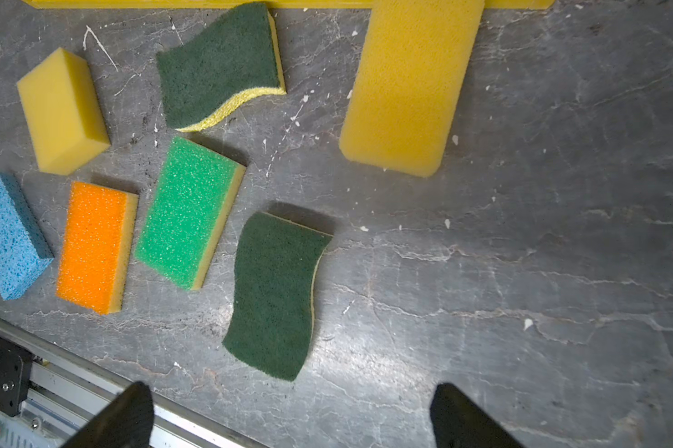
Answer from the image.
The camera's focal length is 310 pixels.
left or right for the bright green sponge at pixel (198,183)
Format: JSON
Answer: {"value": "left"}
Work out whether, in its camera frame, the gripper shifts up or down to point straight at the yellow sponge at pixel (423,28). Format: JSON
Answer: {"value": "up"}
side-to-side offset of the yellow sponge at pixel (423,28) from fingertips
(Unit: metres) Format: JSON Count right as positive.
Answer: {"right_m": 0.089}
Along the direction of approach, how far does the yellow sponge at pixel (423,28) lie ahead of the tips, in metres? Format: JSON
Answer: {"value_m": 0.174}
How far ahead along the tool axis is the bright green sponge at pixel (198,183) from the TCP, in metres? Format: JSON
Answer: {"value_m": 0.189}
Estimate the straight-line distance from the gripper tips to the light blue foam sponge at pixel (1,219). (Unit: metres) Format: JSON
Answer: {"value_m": 0.432}
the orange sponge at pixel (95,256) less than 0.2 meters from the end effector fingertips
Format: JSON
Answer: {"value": false}
